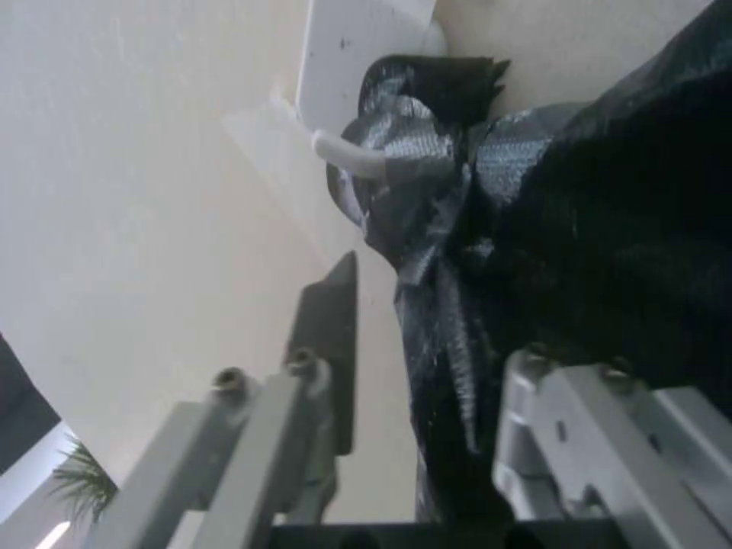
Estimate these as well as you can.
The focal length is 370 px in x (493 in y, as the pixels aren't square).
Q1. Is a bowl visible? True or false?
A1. False

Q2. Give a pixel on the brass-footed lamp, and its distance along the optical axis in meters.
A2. I don't see any brass-footed lamp in this image.

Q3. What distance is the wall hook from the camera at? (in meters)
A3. 0.102 meters

